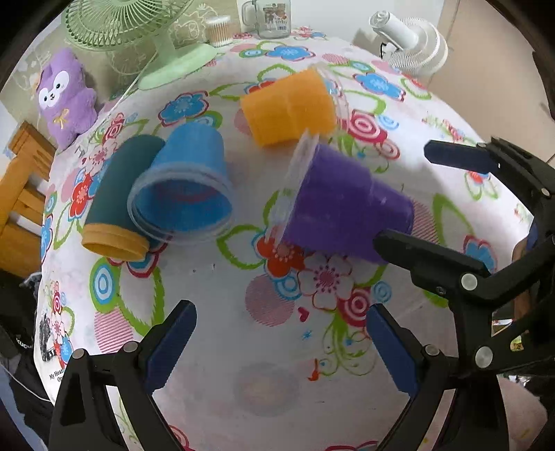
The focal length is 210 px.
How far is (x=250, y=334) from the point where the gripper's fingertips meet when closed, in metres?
0.040

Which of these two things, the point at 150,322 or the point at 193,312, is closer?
the point at 193,312

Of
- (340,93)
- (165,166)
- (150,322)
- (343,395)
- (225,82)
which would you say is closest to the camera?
(165,166)

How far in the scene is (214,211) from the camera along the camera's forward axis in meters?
0.167

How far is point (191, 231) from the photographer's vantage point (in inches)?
6.52

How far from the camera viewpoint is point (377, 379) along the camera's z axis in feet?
0.409

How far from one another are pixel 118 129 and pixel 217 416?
1.298 feet

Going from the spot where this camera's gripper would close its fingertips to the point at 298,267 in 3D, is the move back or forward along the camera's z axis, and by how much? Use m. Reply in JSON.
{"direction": "forward", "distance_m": 0.025}

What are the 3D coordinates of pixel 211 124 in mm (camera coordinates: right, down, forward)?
(-78, -135, 209)

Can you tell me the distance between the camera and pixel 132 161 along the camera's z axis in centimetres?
13.6

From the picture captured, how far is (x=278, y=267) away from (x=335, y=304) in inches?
1.99

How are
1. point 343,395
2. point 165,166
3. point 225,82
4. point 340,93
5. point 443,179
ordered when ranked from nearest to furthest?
point 165,166 → point 343,395 → point 443,179 → point 340,93 → point 225,82

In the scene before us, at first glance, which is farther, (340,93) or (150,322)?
(340,93)

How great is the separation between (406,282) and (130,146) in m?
0.262

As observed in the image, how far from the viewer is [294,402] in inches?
4.86

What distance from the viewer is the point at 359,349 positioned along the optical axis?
134 millimetres

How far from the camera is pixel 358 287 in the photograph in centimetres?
14.8

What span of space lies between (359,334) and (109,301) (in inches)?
8.78

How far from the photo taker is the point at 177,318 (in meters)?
0.090

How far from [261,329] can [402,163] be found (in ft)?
0.667

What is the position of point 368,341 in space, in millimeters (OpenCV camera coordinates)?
(65, 73, 135)

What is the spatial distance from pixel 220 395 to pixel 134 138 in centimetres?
23.1

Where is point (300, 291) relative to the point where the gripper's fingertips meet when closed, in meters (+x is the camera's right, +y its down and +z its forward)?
(0.015, 0.001, 0.019)

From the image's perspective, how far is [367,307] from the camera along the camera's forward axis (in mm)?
144

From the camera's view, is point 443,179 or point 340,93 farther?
point 340,93

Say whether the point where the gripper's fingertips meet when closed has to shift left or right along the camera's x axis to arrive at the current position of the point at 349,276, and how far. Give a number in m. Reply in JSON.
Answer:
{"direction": "right", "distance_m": 0.052}

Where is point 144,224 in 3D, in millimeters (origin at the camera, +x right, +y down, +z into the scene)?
(-99, -12, 134)
